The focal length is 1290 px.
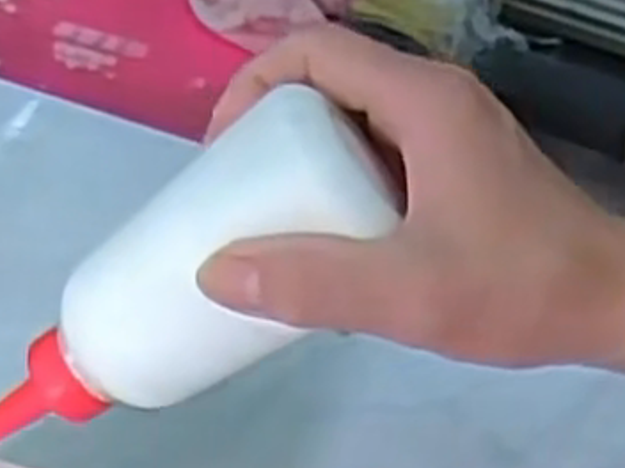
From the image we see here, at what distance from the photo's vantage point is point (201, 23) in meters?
0.725

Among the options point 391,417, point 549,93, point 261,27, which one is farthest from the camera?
point 261,27

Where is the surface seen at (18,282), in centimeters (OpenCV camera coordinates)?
(-12.4, 2.1, 55.2)

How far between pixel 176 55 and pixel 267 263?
1.219 ft

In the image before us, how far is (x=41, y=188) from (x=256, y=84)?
0.241 meters

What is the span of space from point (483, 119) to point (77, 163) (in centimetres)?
29.3

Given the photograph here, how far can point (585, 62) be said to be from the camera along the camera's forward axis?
643 mm

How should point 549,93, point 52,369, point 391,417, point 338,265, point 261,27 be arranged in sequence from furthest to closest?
point 261,27
point 549,93
point 391,417
point 52,369
point 338,265

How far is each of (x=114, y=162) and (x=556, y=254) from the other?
1.008 feet

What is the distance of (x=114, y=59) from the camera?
0.694 m

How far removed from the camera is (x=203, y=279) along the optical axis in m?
0.347

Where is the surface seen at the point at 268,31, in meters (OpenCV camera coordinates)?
(-0.023, -0.109, 0.696)

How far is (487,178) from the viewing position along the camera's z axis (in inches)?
13.78

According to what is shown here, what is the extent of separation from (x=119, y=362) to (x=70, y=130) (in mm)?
270

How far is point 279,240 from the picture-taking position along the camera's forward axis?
34.2 cm

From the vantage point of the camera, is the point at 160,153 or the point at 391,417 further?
the point at 160,153

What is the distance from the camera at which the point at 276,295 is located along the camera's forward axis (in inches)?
13.30

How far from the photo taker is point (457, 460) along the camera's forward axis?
0.475m

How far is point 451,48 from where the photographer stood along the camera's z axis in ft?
1.964

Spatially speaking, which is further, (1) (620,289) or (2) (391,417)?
(2) (391,417)

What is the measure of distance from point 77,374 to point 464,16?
311mm

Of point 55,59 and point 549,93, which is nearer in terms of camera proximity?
point 549,93

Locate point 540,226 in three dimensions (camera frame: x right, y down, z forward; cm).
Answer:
(6.2, -0.2, 34.8)
